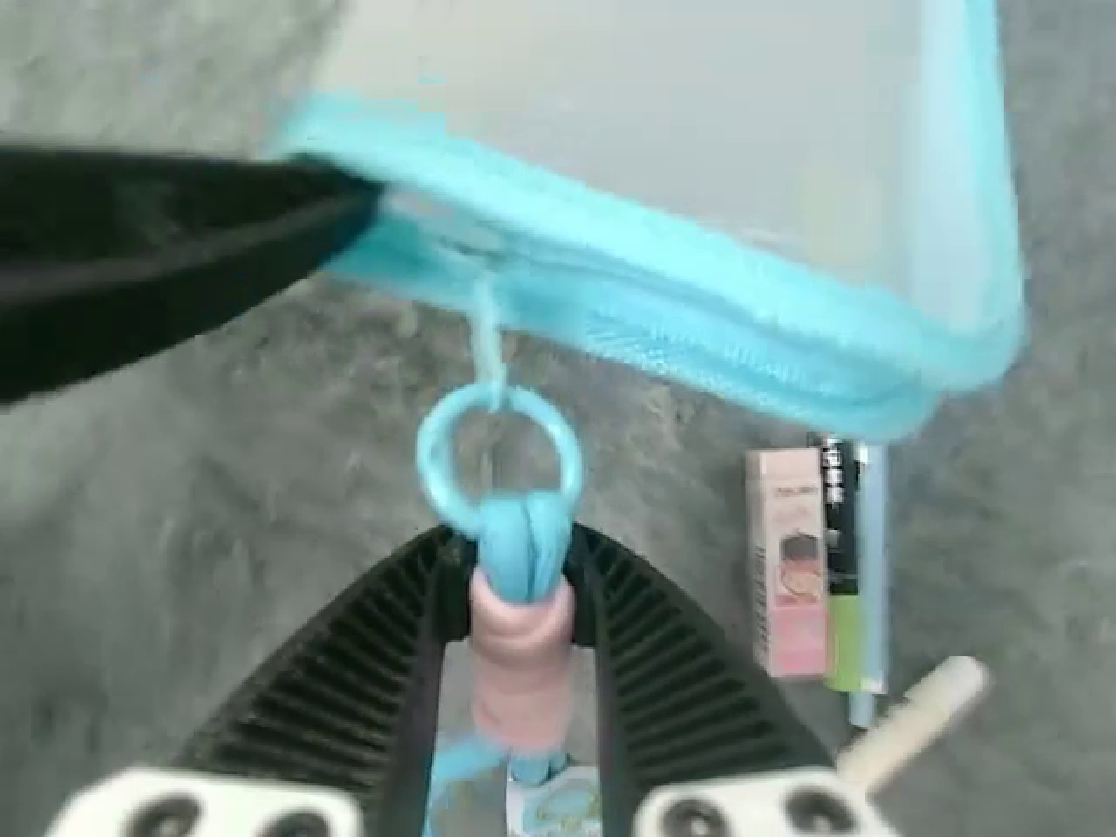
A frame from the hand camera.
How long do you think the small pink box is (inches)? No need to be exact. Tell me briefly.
Approximately 2 inches.

